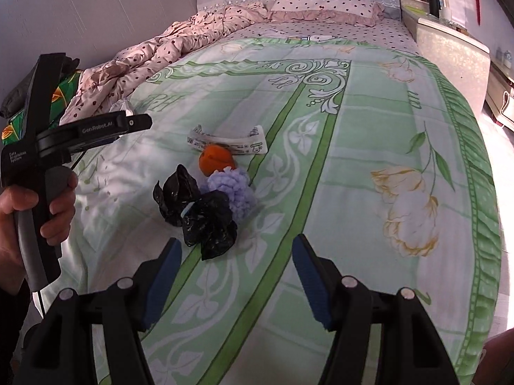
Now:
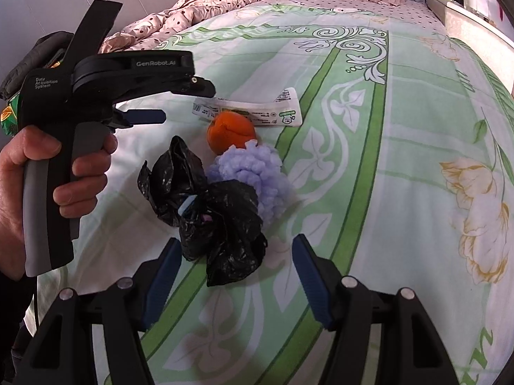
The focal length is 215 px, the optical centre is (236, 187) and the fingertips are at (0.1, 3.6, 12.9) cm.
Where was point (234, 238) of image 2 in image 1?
[219, 227]
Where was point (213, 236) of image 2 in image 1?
[205, 227]
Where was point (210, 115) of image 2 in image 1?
[200, 147]
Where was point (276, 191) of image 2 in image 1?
[244, 198]
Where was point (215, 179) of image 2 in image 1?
[205, 191]
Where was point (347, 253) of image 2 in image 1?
[294, 237]
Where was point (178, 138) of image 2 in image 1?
[181, 165]
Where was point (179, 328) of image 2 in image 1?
[183, 291]
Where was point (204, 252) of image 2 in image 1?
[199, 241]
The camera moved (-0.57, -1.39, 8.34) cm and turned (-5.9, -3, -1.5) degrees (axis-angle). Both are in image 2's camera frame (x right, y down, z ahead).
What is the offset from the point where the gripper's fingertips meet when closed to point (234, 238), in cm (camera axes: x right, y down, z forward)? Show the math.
Same point in image 1: (219, 227)
Lens distortion: small
Without the rotation = (219, 227) rotated by (5.9, 3, 1.5) degrees = (230, 204)
Parallax in y = 204 − 238 = -34 px
Pixels from centre = 204 − 187 = 17 px
Depth = (focal length × move down − pixels from centre × move ahead) / parallax = (215 × (-1.39) − 17 × 8.34) / (-34) = (-298.85 − 141.78) / (-34) = -440.63 / (-34) = 13.0 cm
Right of the camera = (x − centre x) × depth / focal length = (234 − 236) × 13.0 / 215 = -0.1 cm
Down from the camera = (y − centre y) × depth / focal length = (238 − 187) × 13.0 / 215 = 3.1 cm
Offset = (right, down, depth) − fingertips = (-0.1, 3.1, 13.0) − (0.1, 3.6, 12.9) = (-0.2, -0.5, 0.1) cm
Between the fingers? yes
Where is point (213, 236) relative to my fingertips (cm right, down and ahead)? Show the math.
Same point in image 1: (205, 227)
Lens distortion: small
Without the rotation = (205, 227) rotated by (5.9, 3, 1.5) degrees = (216, 204)
Parallax in y = 204 − 236 = -32 px
Pixels from centre = 204 − 187 = 17 px
Depth = (focal length × move down − pixels from centre × move ahead) / parallax = (215 × (-1.39) − 17 × 8.34) / (-32) = (-298.85 − 141.78) / (-32) = -440.63 / (-32) = 13.8 cm
Right of the camera = (x − centre x) × depth / focal length = (213 − 236) × 13.8 / 215 = -1.5 cm
Down from the camera = (y − centre y) × depth / focal length = (236 − 187) × 13.8 / 215 = 3.1 cm
Offset = (right, down, depth) − fingertips = (-1.5, 3.1, 13.8) − (0.1, 3.6, 12.9) = (-1.6, -0.5, 0.9) cm
Between the fingers? maybe
